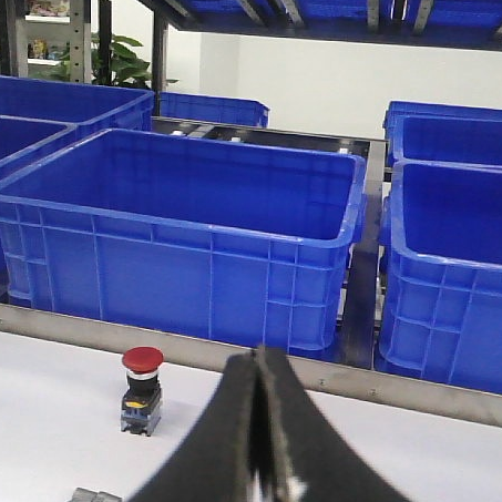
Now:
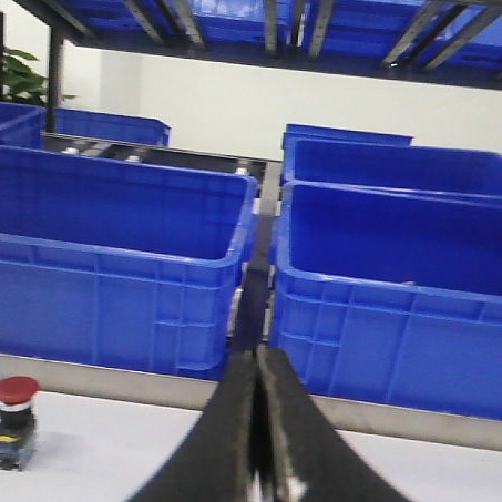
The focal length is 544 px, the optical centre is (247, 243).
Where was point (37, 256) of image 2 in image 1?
[156, 234]
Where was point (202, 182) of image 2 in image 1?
[309, 162]
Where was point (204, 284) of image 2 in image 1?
[316, 264]
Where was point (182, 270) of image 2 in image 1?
[293, 250]
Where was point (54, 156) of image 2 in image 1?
[165, 138]
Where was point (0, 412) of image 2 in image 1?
[129, 380]
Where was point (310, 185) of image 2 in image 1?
[422, 164]
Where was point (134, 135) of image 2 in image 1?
[234, 117]
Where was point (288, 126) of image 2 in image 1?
[392, 104]
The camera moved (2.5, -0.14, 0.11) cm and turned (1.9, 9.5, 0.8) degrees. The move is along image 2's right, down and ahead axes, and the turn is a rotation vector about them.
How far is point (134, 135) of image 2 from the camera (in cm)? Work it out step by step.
Same point in image 1: (234, 117)
Lens distortion: small
Corrected for the turn = (234, 117) rotated by (-1.9, -9.5, -0.8) degrees = (141, 135)
Disparity in x = 141 − 134 = 7 px, too small to triangulate
Depth ≈ 225.5 cm
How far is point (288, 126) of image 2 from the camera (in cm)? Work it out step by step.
Same point in image 1: (392, 104)
Lens distortion: small
Corrected for the turn = (392, 104) rotated by (-1.9, -9.5, -0.8) degrees = (296, 126)
Disparity in x = 296 − 288 = 8 px, too small to triangulate
Depth ≈ 193.6 cm
